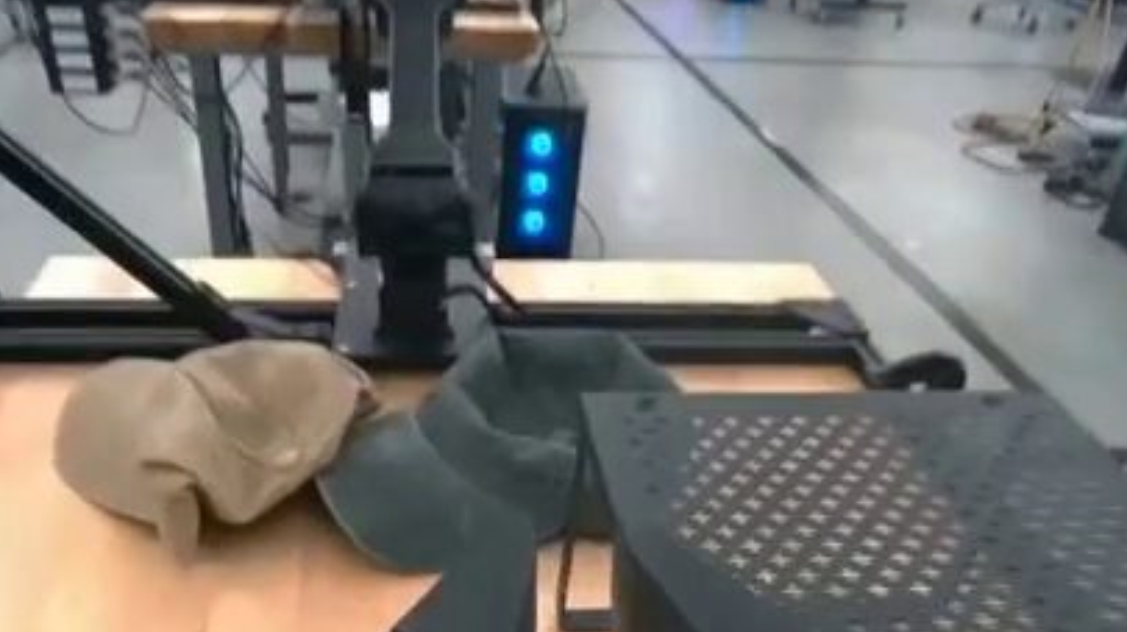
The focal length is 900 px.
Prompt: Which side of the tan hat do I nudge, right or left, so it ends up closer to the middle of the image?
Response: left

Prompt: A cursor meant for the tan hat was placed on the brim by mistake. Which direction, as seen in this photo, corrects it: right or left?
Response: left

